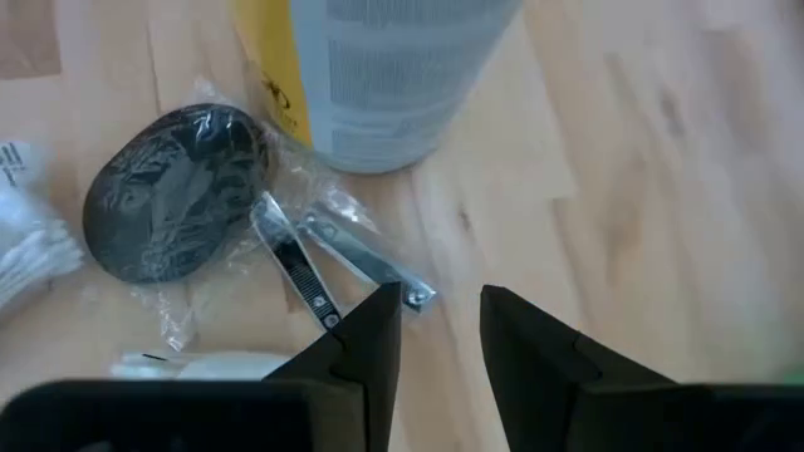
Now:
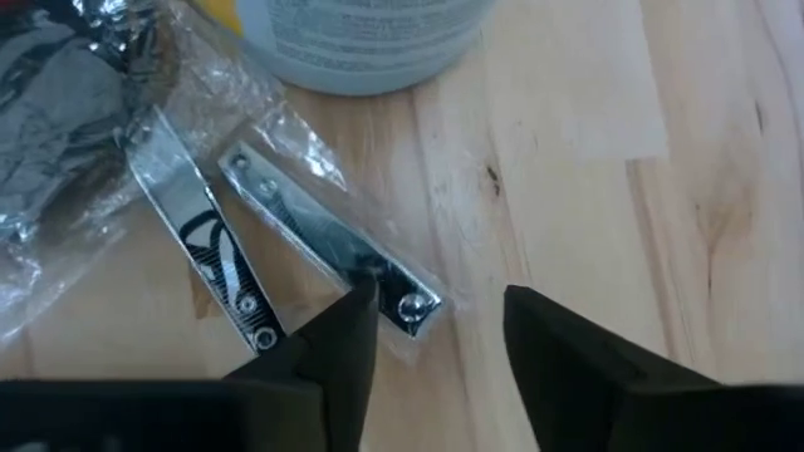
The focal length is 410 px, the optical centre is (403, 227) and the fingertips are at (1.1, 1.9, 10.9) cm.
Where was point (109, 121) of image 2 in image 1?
[242, 203]
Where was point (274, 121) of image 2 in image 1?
[329, 193]
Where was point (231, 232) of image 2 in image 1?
[311, 261]
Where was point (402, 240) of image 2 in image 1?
[410, 260]
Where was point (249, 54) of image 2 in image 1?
[314, 156]
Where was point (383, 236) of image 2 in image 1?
[398, 258]
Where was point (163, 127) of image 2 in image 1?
[272, 203]
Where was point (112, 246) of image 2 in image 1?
[245, 273]
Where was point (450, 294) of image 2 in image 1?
[441, 289]
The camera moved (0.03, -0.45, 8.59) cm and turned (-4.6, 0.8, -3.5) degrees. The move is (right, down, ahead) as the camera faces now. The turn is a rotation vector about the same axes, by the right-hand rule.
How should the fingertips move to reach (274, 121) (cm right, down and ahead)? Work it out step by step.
Match in image 1: (329, 193)
Lens distortion: small
With the camera's turn undone = (329, 193) rotated by (4.6, -0.8, 3.5) degrees = (326, 155)
Shift in x = 326 − 274 = 52 px
Pixels from centre = 326 − 403 = -77 px
Depth = (focal length × move right − pixels from centre × move ahead) ÷ shift = (410 × 0.03 − (-77) × 8.59) ÷ 52 = (12.3 − (-661.43)) ÷ 52 = 673.73 ÷ 52 = 13.0 cm
Right of the camera = (x − centre x) × depth ÷ focal length = (274 − 403) × 13.0 ÷ 410 = -4.1 cm
Down from the camera = (y − centre y) × depth ÷ focal length = (121 − 227) × 13.0 ÷ 410 = -3.4 cm
Offset = (right, down, depth) − fingertips = (-4.1, -3.4, 13.0) − (1.1, 1.9, 10.9) = (-5.2, -5.3, 2.1) cm
Would the fingertips close on that exact spot? no
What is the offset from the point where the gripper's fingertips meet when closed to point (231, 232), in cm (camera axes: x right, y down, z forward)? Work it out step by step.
Match in image 1: (311, 261)
Lens distortion: small
With the camera's turn undone = (311, 261) rotated by (4.6, -0.8, 3.5) degrees = (304, 222)
Shift in x = 304 − 231 = 73 px
Pixels from centre = 304 − 403 = -99 px
Depth = (focal length × move right − pixels from centre × move ahead) ÷ shift = (410 × 0.03 − (-99) × 8.59) ÷ 73 = (12.3 − (-850.41)) ÷ 73 = 862.71 ÷ 73 = 11.8 cm
Right of the camera = (x − centre x) × depth ÷ focal length = (231 − 403) × 11.8 ÷ 410 = -5.0 cm
Down from the camera = (y − centre y) × depth ÷ focal length = (232 − 227) × 11.8 ÷ 410 = 0.1 cm
Offset = (right, down, depth) − fingertips = (-5.0, 0.1, 11.8) − (1.1, 1.9, 10.9) = (-6.1, -1.8, 0.9) cm
Would the fingertips close on that exact spot? no
